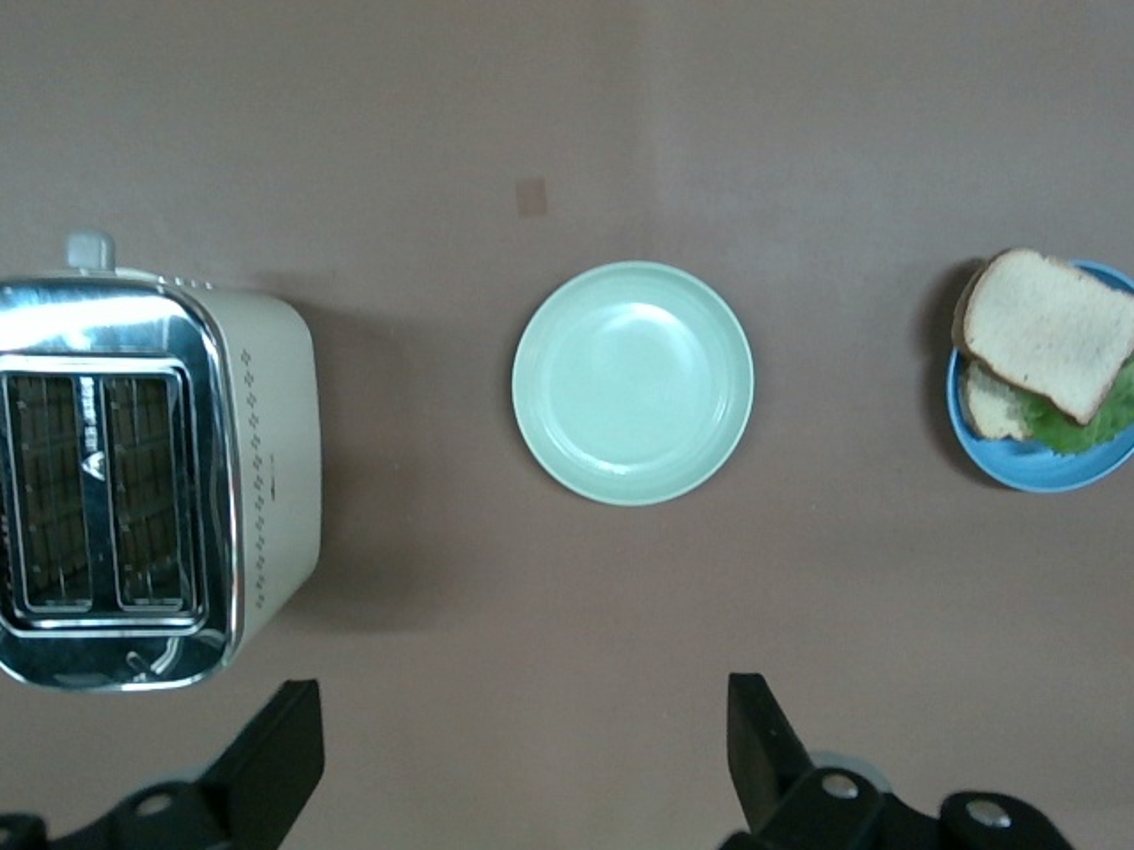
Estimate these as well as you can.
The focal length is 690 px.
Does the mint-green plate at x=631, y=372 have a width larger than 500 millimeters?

No

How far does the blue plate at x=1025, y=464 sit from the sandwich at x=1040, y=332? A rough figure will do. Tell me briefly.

Approximately 121 millimeters.

